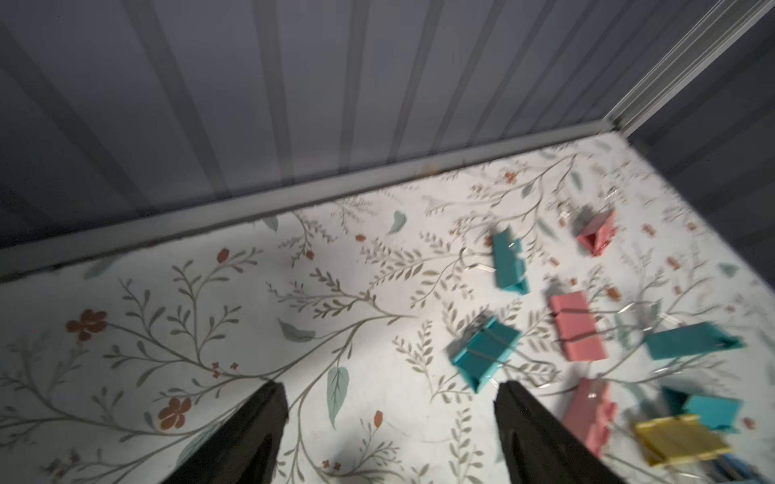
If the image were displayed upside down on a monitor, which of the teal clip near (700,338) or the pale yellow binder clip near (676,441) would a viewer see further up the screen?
the pale yellow binder clip
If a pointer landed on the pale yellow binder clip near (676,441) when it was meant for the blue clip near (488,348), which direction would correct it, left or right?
left
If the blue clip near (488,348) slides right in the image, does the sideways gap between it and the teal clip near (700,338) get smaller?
yes
